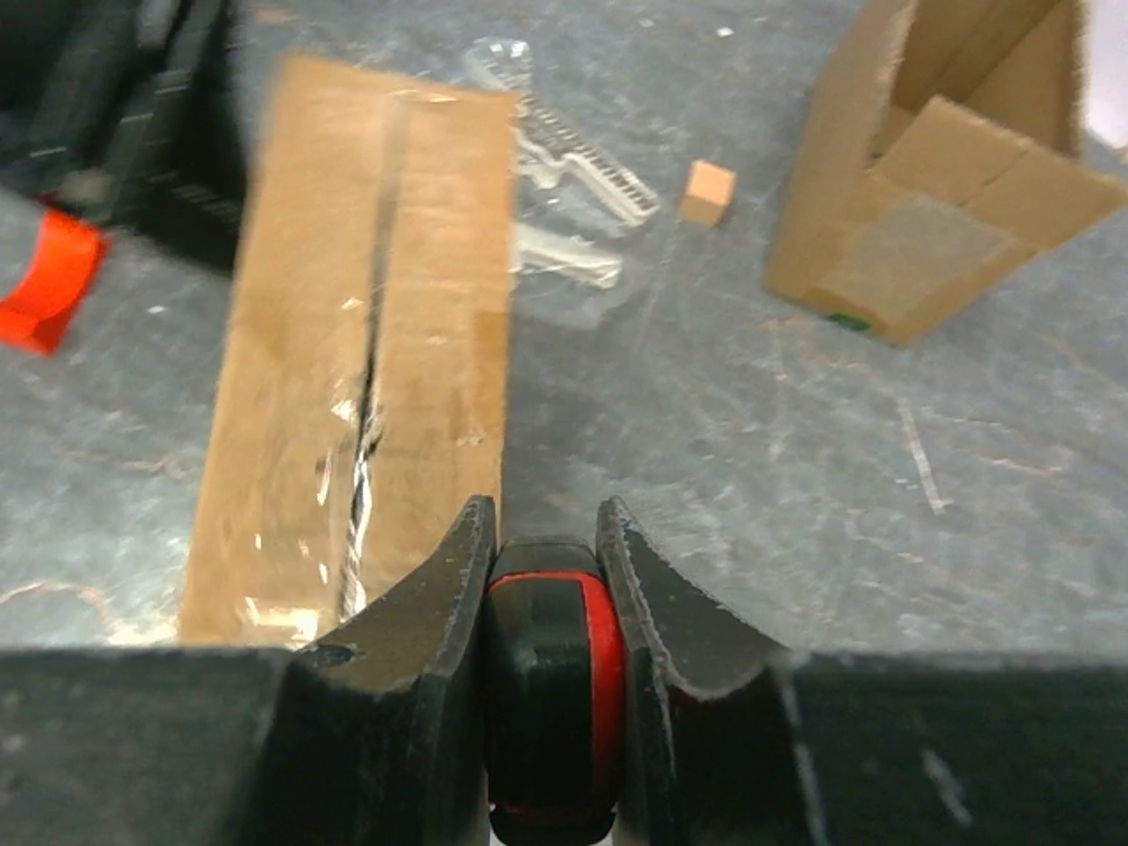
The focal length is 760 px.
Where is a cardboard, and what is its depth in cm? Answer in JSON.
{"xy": [363, 362], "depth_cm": 19.4}
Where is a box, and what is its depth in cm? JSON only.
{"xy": [940, 189], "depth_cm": 33.4}
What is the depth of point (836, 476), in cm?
42.2
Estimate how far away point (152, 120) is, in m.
0.223
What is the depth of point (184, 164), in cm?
24.8
